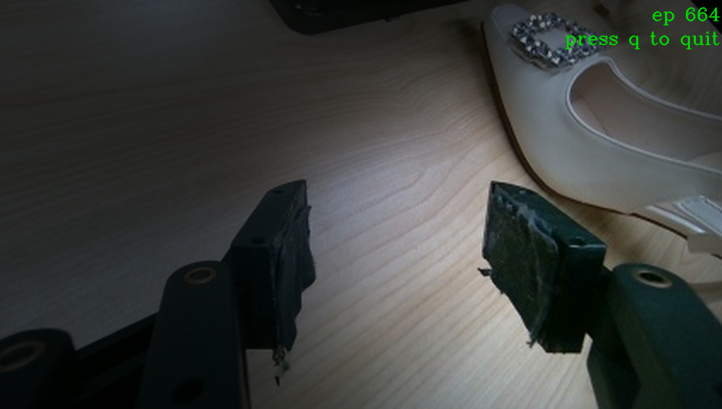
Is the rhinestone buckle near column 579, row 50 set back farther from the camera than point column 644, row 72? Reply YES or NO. NO.
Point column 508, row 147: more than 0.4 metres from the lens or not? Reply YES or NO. NO.
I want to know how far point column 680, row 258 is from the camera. Around 0.238 metres.
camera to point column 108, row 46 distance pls Around 0.157 metres.
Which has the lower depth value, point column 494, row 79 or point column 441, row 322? Point column 441, row 322.
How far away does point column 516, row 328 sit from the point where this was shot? Around 0.174 metres.
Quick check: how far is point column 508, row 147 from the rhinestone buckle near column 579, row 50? Around 0.064 metres.
